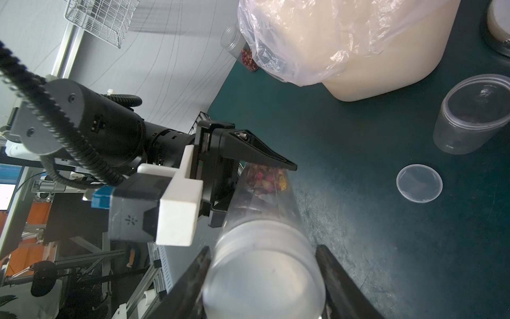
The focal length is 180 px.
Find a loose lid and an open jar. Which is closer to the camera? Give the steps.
Loose lid: at (419, 182), depth ≈ 28.1 cm
Open jar: at (472, 116), depth ≈ 19.6 cm
Compare the depths: 19.6 < 28.1
Answer: open jar
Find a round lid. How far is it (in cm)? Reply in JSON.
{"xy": [262, 287], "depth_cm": 7.0}
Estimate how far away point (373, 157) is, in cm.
33.1
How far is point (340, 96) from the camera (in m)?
0.349
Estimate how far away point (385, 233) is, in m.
0.297
